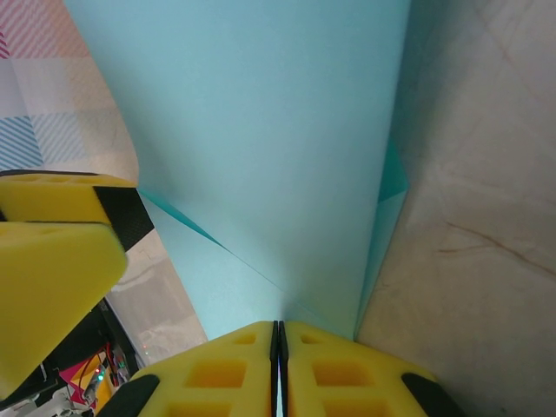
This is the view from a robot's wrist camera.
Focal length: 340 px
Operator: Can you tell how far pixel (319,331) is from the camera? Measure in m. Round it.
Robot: 0.08
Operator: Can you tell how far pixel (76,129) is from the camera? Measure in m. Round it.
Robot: 0.26
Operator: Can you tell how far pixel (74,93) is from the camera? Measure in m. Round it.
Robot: 0.23
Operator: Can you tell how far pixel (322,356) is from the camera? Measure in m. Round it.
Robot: 0.07
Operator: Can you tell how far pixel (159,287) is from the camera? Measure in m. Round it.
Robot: 0.20
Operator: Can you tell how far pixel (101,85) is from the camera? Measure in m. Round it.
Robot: 0.18
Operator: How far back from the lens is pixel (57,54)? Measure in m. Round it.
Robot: 0.24
